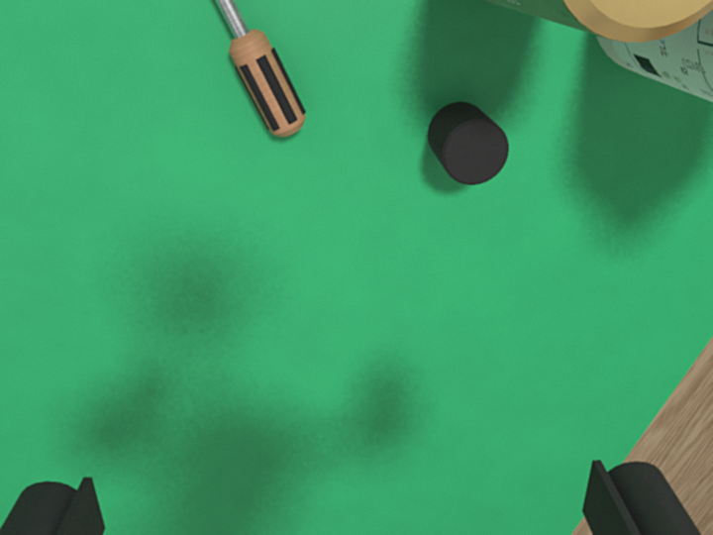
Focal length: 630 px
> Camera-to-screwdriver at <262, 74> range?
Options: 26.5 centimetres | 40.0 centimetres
26.5 centimetres
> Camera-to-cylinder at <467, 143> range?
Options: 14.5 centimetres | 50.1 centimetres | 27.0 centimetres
27.0 centimetres
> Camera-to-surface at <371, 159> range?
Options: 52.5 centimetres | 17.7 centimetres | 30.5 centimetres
30.5 centimetres
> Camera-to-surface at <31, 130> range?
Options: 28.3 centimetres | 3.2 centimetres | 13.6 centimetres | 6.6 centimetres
28.3 centimetres
